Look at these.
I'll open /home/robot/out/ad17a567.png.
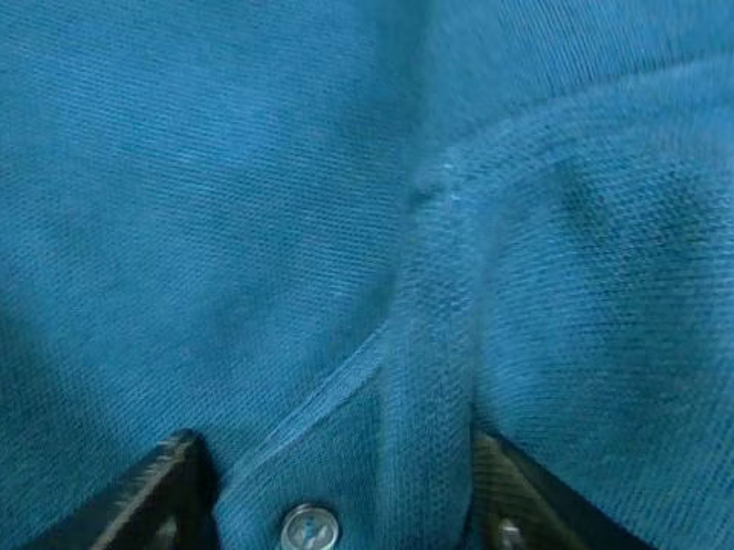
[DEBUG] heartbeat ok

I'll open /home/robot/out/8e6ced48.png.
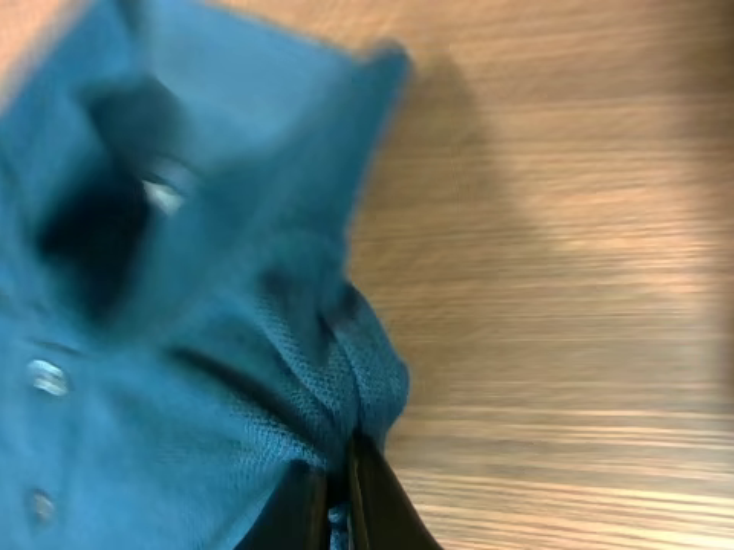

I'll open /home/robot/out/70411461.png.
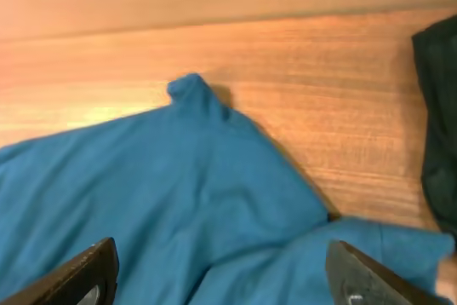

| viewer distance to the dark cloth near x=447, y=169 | 0.255 m |
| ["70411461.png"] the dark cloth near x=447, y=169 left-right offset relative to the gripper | right: 0.204 m |
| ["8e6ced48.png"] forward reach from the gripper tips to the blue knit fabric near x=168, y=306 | 0.094 m |
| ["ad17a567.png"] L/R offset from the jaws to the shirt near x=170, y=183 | left: 0.037 m |
